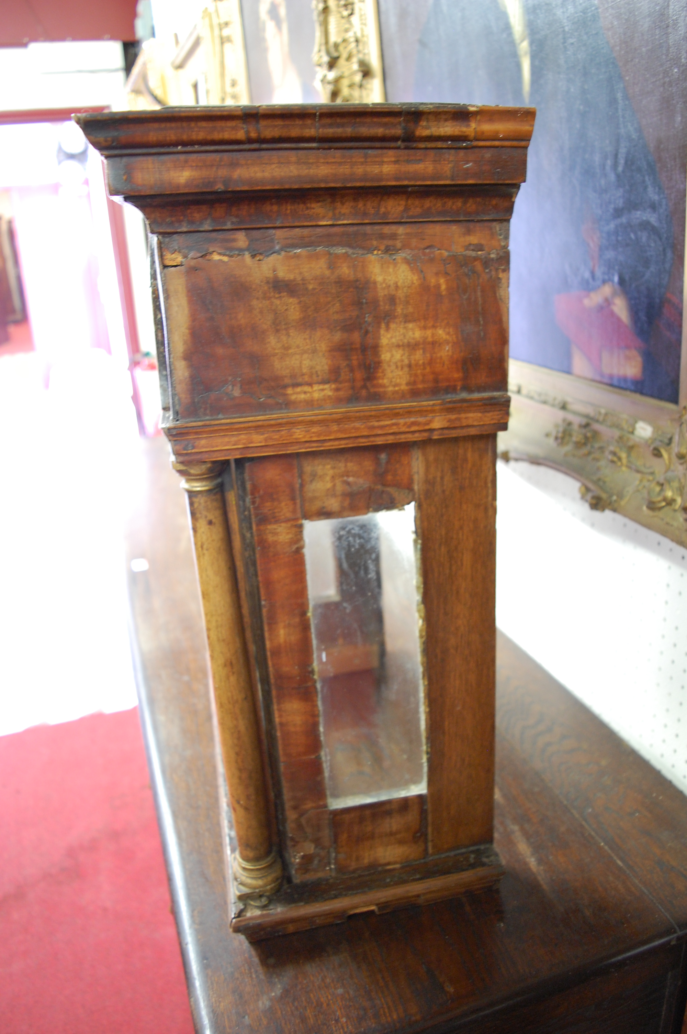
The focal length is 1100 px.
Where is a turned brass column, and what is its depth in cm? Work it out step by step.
Location: (232, 682)
Endpoints: (200, 462), (262, 903)
Size in pixels = √((262 - 200)² + (903 - 462)²) = 445 px
Physical size ≈ 30.5 cm
Depth = focal length × physical size / size in pixels = 1100 × 30.5 / 445 = 75.4 cm
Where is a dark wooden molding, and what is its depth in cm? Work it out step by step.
Location: (309, 126)
Endpoints: (83, 129), (532, 123)
Size in pixels = √((532 - 83)² + (129 - 123)²) = 449 px
Physical size ≈ 26.2 cm
Depth = focal length × physical size / size in pixels = 1100 × 26.2 / 449 = 64.2 cm
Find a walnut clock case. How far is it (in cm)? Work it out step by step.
Location: (338, 477)
Endpoints: (313, 111), (369, 905)
Size in pixels = √((369 - 313)² + (905 - 111)²) = 796 px
Physical size ≈ 51.9 cm
Depth = focal length × physical size / size in pixels = 1100 × 51.9 / 796 = 71.7 cm
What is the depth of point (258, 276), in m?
0.674
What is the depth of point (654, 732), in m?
0.975
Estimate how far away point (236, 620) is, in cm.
74.3
